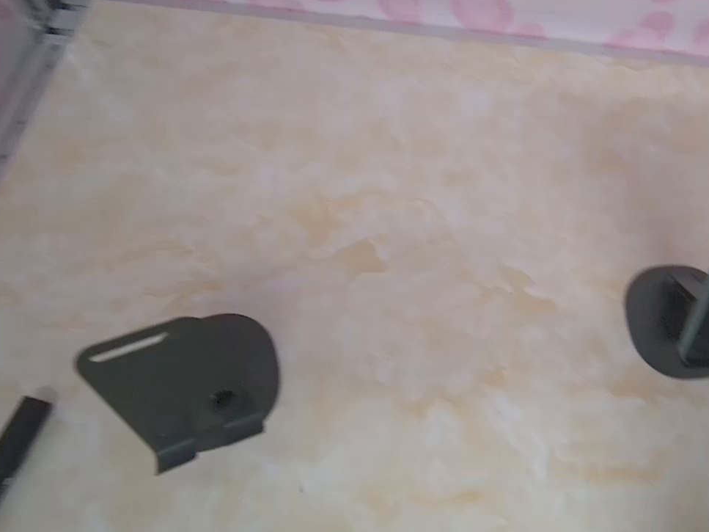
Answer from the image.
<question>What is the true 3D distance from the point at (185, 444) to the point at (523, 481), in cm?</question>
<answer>19.3 centimetres</answer>
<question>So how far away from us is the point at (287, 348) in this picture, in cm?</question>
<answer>33.8 centimetres</answer>
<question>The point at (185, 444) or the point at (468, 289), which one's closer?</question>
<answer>the point at (185, 444)</answer>
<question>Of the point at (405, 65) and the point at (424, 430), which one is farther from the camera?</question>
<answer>the point at (405, 65)</answer>
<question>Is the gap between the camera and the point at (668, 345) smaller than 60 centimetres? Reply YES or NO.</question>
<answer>YES</answer>
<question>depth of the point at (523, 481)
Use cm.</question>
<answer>27.5 centimetres</answer>
